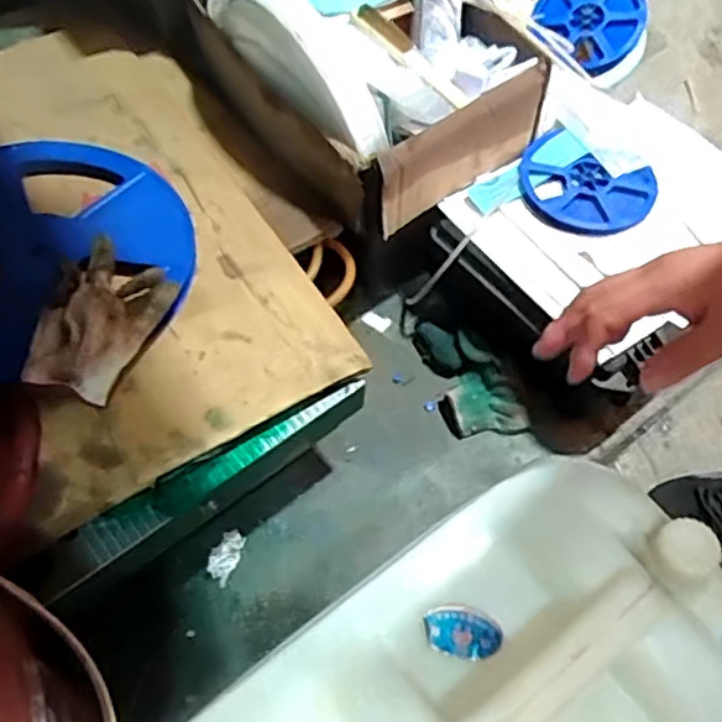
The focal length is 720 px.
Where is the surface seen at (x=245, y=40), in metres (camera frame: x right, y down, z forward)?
(-0.133, -0.369, 0.834)

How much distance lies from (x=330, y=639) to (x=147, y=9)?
93.1cm

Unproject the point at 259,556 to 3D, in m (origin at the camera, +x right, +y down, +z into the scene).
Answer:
(-0.114, 0.219, 0.810)

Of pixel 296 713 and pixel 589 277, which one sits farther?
pixel 589 277

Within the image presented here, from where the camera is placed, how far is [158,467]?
0.676 metres

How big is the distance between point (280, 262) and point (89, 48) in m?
0.427

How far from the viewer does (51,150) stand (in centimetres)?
82.9

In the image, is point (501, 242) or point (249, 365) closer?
point (249, 365)

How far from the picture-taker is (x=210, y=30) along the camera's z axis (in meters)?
0.883

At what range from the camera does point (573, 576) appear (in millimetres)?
401

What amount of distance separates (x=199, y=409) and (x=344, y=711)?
386 mm

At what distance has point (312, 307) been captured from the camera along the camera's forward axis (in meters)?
0.780

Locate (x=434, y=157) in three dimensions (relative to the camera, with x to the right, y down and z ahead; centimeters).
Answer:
(8.5, -23.5, 83.6)

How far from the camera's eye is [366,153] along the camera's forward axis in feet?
2.583

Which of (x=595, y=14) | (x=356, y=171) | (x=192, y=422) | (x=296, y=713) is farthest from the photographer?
(x=595, y=14)

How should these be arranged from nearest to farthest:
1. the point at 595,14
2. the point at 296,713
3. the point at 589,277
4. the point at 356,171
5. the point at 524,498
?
the point at 296,713 → the point at 524,498 → the point at 356,171 → the point at 589,277 → the point at 595,14

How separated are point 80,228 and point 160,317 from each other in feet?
0.578

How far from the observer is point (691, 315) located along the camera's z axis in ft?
1.278

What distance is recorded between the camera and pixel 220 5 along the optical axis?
87.2 cm

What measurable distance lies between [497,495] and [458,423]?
44.5 cm

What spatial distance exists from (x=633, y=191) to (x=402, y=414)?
0.400 m

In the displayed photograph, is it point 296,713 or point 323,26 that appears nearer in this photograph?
point 296,713

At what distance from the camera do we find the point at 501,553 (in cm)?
43.1
